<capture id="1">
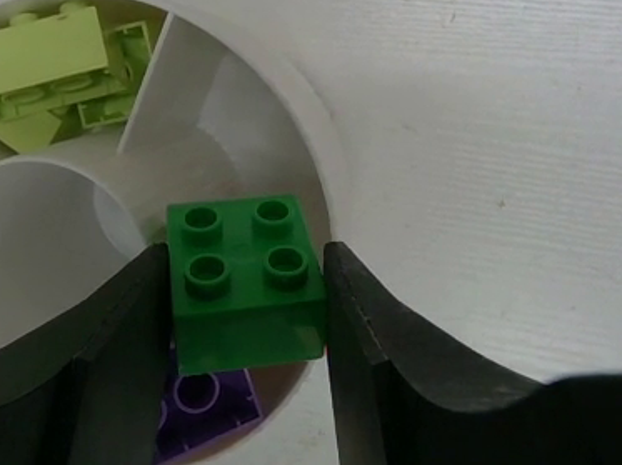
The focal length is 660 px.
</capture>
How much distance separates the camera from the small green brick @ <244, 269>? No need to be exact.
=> 14 centimetres.
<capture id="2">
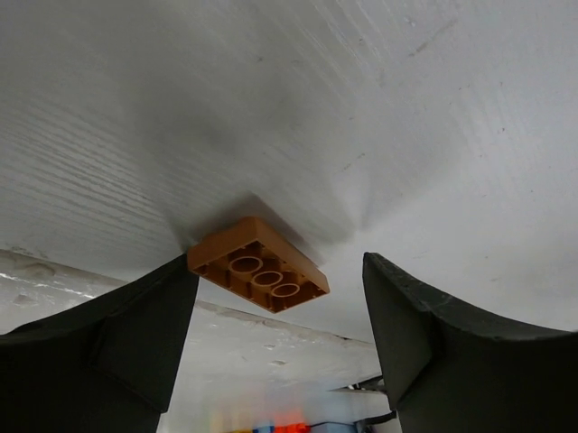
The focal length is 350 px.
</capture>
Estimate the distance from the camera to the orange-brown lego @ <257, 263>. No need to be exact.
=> 14 centimetres.
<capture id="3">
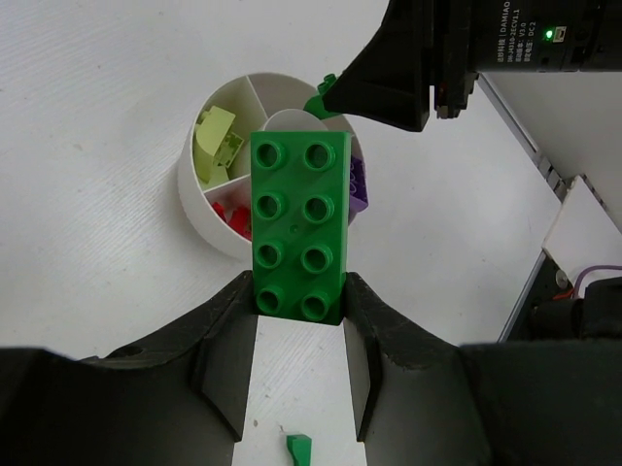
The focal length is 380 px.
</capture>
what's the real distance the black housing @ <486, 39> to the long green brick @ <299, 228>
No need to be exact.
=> 16 centimetres.
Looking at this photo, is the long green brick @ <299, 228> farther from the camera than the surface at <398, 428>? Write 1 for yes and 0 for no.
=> 1
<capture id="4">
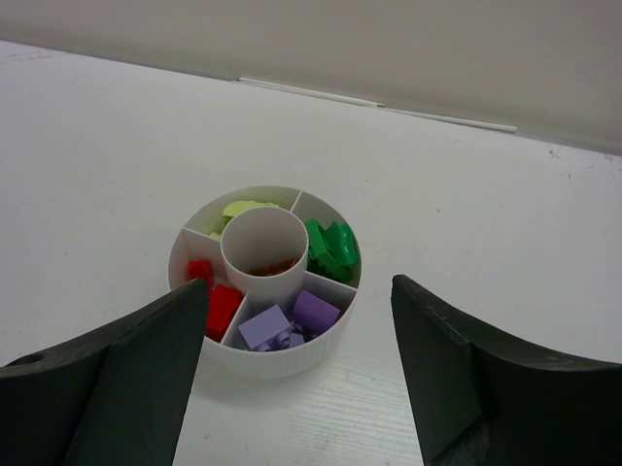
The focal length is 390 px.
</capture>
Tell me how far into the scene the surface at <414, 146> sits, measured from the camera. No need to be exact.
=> 52 centimetres.
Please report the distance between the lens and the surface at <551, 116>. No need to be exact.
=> 54 centimetres.
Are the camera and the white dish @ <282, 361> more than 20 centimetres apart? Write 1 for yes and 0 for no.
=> 1
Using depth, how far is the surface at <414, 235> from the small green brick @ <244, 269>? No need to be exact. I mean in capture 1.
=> 15 centimetres.
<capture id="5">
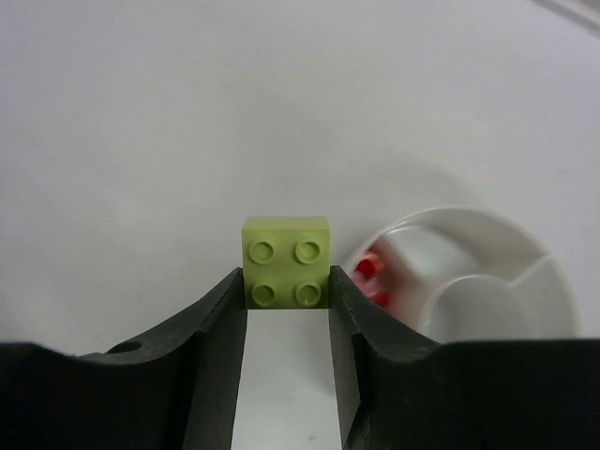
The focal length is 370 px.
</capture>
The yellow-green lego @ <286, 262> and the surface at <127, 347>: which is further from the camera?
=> The yellow-green lego @ <286, 262>.
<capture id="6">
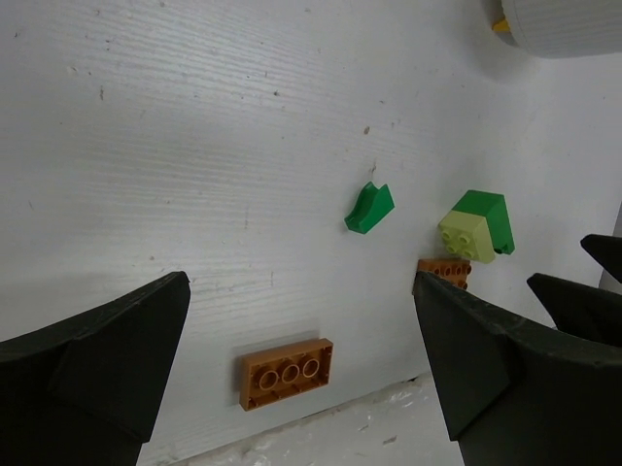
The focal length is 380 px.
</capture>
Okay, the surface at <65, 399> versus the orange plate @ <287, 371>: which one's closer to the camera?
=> The surface at <65, 399>.
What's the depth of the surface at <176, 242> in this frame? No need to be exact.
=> 19 centimetres.
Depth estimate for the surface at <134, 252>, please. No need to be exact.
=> 18 centimetres.
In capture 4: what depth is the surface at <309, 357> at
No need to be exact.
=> 29 centimetres.
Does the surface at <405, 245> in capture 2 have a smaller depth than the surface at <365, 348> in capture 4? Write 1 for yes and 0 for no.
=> 1
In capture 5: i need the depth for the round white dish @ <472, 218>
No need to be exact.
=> 24 centimetres.
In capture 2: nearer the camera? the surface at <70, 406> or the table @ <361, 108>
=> The surface at <70, 406>.
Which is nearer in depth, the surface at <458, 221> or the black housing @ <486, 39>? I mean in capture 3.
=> The black housing @ <486, 39>.
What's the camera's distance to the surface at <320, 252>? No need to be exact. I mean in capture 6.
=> 25 centimetres.
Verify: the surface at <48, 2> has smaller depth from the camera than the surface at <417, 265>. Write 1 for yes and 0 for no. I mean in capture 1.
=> 1
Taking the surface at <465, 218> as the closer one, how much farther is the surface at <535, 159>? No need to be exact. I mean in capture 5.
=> 9 centimetres.
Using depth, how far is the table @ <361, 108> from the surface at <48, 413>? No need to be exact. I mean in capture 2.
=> 10 centimetres.
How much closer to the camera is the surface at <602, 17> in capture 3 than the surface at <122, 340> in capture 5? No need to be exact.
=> 13 centimetres.
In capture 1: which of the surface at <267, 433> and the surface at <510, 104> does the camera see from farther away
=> The surface at <267, 433>.
